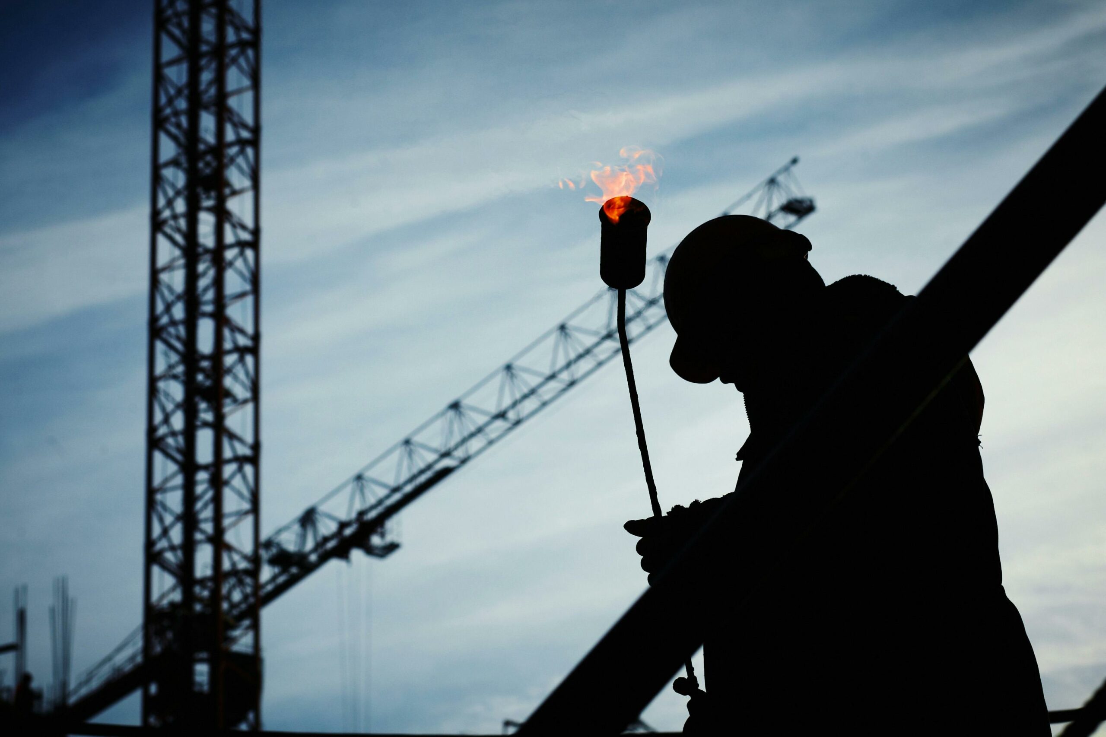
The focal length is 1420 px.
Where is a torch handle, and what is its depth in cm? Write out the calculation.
Location: (640, 435)
Edges: (621, 289), (694, 687)
Apparent size = sqrt((694 - 621)^2 + (687 - 289)^2) = 405 px
Real size ≈ 67.3 cm
Depth = focal length * real size / apparent size = 1420 * 67.3 / 405 = 236.0 cm
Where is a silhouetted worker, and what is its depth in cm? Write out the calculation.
Location: (874, 552)
Edges: (728, 216), (918, 729)
Apparent size = sqrt((918 - 728)^2 + (729 - 216)^2) = 547 px
Real size ≈ 78.3 cm
Depth = focal length * real size / apparent size = 1420 * 78.3 / 547 = 203.3 cm
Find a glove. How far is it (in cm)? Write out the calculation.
Location: (668, 532)
Edges: (638, 554), (720, 499)
Apparent size = sqrt((720 - 638)^2 + (554 - 499)^2) = 99 px
Real size ≈ 14.7 cm
Depth = focal length * real size / apparent size = 1420 * 14.7 / 99 = 210.8 cm
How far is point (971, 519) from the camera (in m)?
1.982
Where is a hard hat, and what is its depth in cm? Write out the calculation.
Location: (727, 281)
Edges: (669, 363), (777, 228)
Apparent size = sqrt((777 - 669)^2 + (363 - 228)^2) = 173 px
Real size ≈ 30.1 cm
Depth = focal length * real size / apparent size = 1420 * 30.1 / 173 = 247.1 cm
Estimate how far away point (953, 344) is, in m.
1.310
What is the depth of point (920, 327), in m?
1.316
